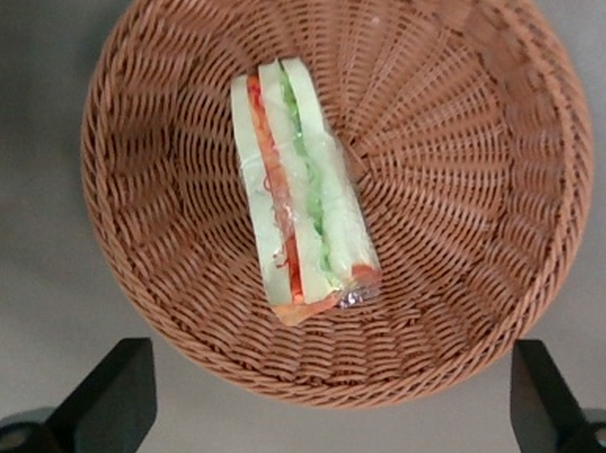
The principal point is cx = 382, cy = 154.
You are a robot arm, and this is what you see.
Please provide the camera-relative position of the sandwich as an (x, y, z) triple in millimeters, using the convention x forward, y left, z up.
(310, 42, -21)
